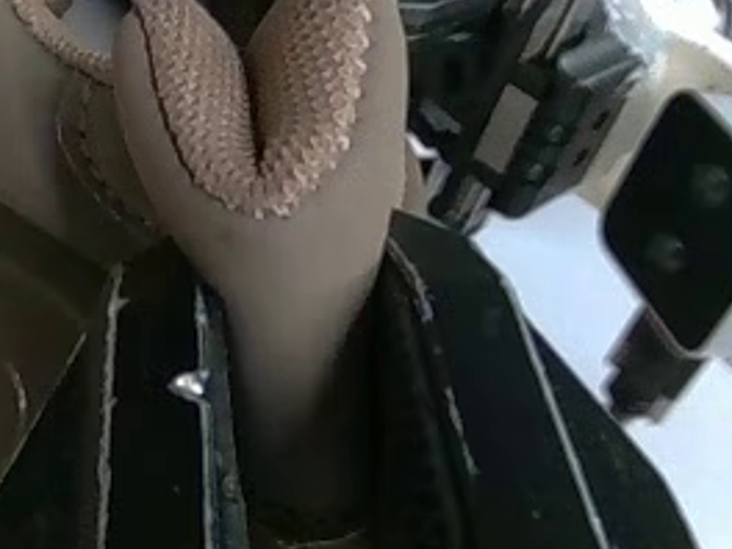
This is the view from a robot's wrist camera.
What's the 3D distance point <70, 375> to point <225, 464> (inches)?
0.5 in
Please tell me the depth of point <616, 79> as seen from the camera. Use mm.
225 mm
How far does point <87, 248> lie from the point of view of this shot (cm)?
9.0 cm
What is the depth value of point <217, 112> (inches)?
3.0 in
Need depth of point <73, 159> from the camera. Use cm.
9.0 cm
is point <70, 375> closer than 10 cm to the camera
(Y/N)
Y
